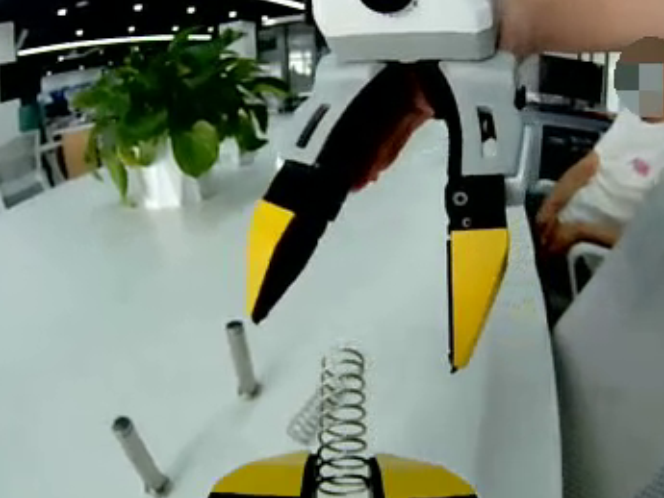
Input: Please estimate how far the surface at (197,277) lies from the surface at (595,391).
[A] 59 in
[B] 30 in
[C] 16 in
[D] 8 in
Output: [C] 16 in
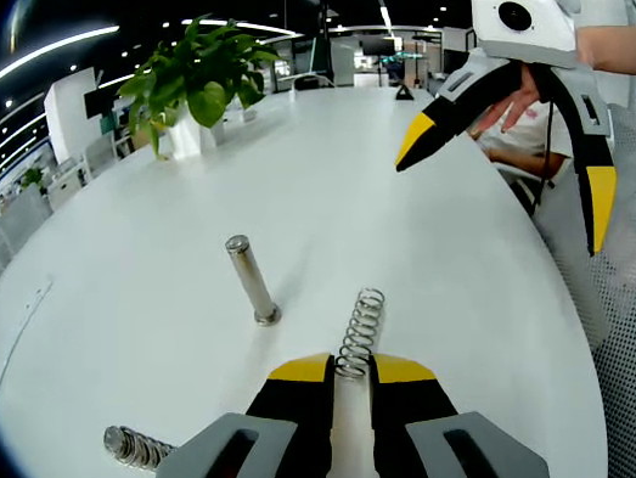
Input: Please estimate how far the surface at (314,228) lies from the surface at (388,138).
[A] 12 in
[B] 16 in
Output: [A] 12 in
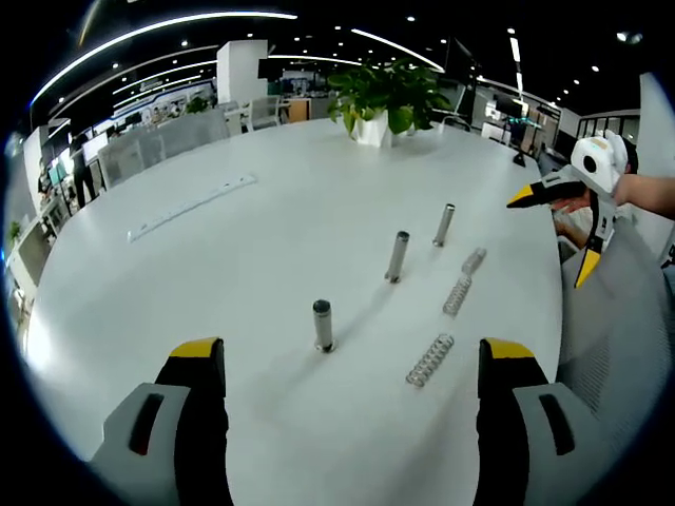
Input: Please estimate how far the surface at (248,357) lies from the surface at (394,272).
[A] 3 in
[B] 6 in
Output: [B] 6 in
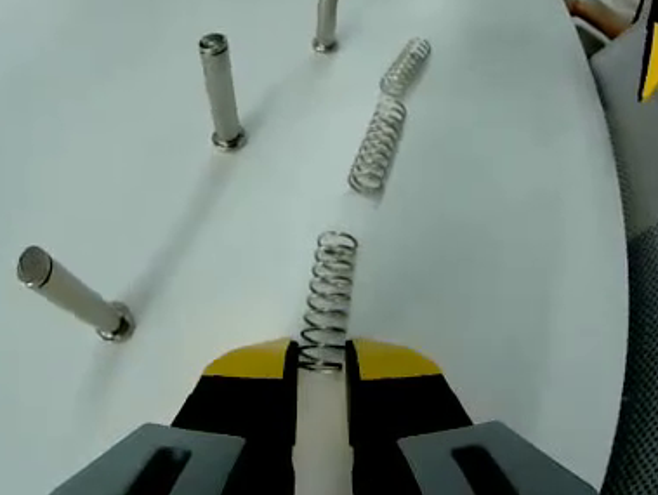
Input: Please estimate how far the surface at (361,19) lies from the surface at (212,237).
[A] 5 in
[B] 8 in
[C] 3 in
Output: [B] 8 in
